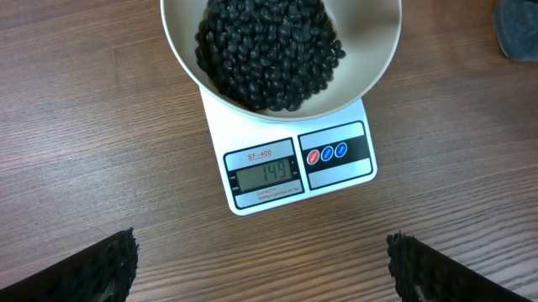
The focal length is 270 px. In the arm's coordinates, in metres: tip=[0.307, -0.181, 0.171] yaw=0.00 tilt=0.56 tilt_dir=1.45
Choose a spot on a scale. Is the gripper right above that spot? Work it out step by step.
Scale: at (290, 160)
Where the gripper would land: (255, 204)
Offset right in the image ~ 0.032 m
Offset up in the image ~ 0.042 m
Image right, in the arm's axes = (cos(yaw), sin(yaw)) = (cos(0.00), sin(0.00)) = (1.000, 0.000)
Image up, in the arm's axes = (-sin(yaw), cos(yaw)) = (0.000, 1.000)
Move = offset right * image right + offset up * image up = 0.032 * (1.000, 0.000) + 0.042 * (0.000, 1.000) = (0.032, 0.042) m
Target = tip + move = (0.307, -0.181) + (0.032, 0.042) = (0.339, -0.139) m
Distance to move = sqrt(0.032**2 + 0.042**2) = 0.053 m
Lined up (within 0.02 m)? 0.053 >= 0.02, so no
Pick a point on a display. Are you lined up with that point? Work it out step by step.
Display: at (270, 173)
Where the gripper would land: (255, 204)
Offset right in the image ~ 0.013 m
Offset up in the image ~ 0.029 m
Image right, in the arm's axes = (cos(yaw), sin(yaw)) = (cos(0.00), sin(0.00)) = (1.000, 0.000)
Image up, in the arm's axes = (-sin(yaw), cos(yaw)) = (0.000, 1.000)
Move = offset right * image right + offset up * image up = 0.013 * (1.000, 0.000) + 0.029 * (0.000, 1.000) = (0.013, 0.029) m
Target = tip + move = (0.307, -0.181) + (0.013, 0.029) = (0.320, -0.152) m
Distance to move = sqrt(0.013**2 + 0.029**2) = 0.032 m
Lined up (within 0.02 m)? 0.032 >= 0.02, so no
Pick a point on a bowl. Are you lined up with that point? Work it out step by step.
Bowl: at (366, 19)
Where the gripper would land: (255, 204)
Offset right in the image ~ 0.088 m
Offset up in the image ~ 0.157 m
Image right, in the arm's axes = (cos(yaw), sin(yaw)) = (cos(0.00), sin(0.00)) = (1.000, 0.000)
Image up, in the arm's axes = (-sin(yaw), cos(yaw)) = (0.000, 1.000)
Move = offset right * image right + offset up * image up = 0.088 * (1.000, 0.000) + 0.157 * (0.000, 1.000) = (0.088, 0.157) m
Target = tip + move = (0.307, -0.181) + (0.088, 0.157) = (0.395, -0.024) m
Distance to move = sqrt(0.088**2 + 0.157**2) = 0.180 m
Lined up (within 0.02 m)? 0.180 >= 0.02, so no
